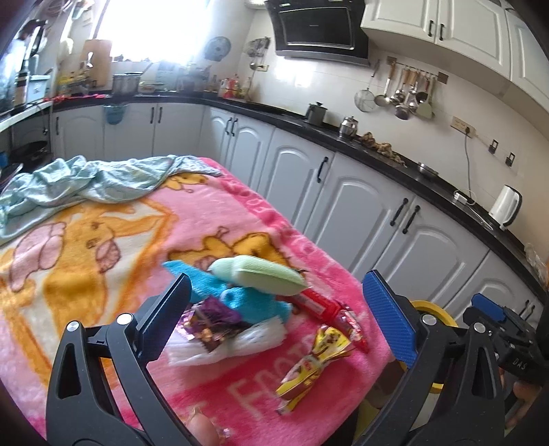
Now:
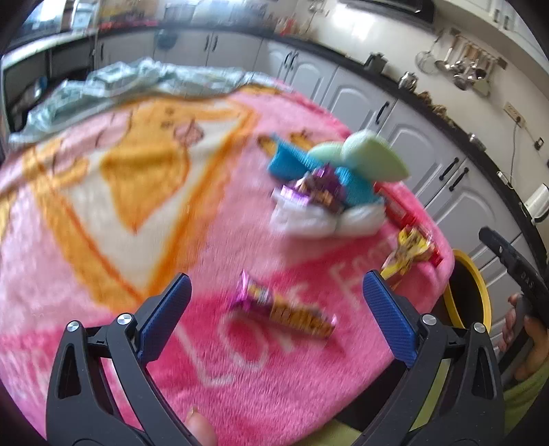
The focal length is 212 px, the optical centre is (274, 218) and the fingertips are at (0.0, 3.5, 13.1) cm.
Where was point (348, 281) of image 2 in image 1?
[248, 396]
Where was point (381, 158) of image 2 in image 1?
[268, 280]
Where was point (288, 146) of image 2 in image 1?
[186, 269]
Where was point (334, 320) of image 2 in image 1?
[230, 432]
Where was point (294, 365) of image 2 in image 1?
out of view
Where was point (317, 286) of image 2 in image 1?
[215, 404]
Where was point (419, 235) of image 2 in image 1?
[336, 334]
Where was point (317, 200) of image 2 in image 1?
[198, 338]
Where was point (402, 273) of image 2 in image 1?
[307, 383]
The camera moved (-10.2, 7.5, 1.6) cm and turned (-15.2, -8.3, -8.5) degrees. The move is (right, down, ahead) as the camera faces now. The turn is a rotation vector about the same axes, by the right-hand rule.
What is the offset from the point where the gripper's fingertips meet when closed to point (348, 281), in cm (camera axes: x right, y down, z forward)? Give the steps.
Same point in image 1: (248, 396)
Lens distortion: too large to triangulate
Estimated depth ≈ 20.2 cm
Right of the camera ≈ 7.6 cm
Down from the camera ≈ 6.5 cm
Offset = (right, down, depth) - fingertips = (7.6, 6.5, 20.2) - (0.0, 3.5, 13.1) = (7.6, 3.0, 7.1) cm
Would closing now pinch that exact spot? no
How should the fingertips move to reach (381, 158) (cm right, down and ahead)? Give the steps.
Same point in image 1: (268, 280)
Lens distortion: too large to triangulate
Estimated depth ≈ 20.7 cm
Right of the camera ≈ 11.9 cm
Down from the camera ≈ -6.6 cm
Offset = (right, down, depth) - fingertips = (11.9, -6.6, 20.7) - (0.0, 3.5, 13.1) = (11.9, -10.1, 7.6) cm
Would closing now pinch that exact spot? no
